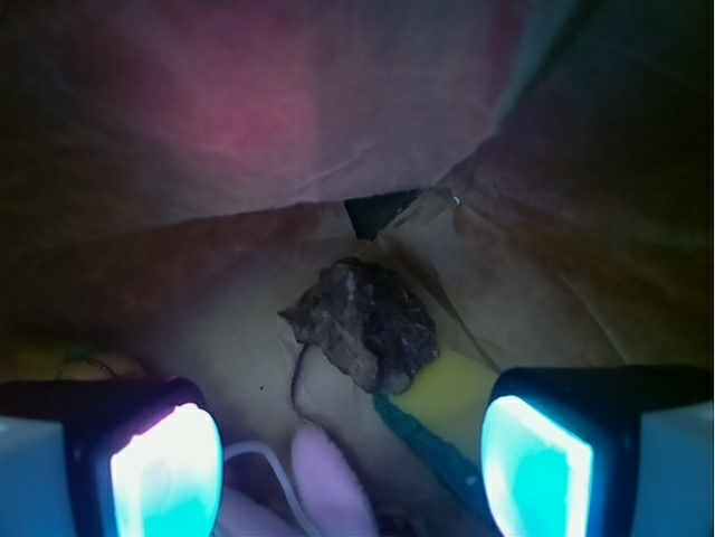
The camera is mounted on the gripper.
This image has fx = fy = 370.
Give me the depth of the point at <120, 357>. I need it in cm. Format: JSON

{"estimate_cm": 10.6}

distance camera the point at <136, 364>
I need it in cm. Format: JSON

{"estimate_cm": 10.9}

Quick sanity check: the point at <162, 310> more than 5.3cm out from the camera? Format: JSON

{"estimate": true}

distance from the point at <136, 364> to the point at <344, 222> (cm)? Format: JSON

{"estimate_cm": 8.1}

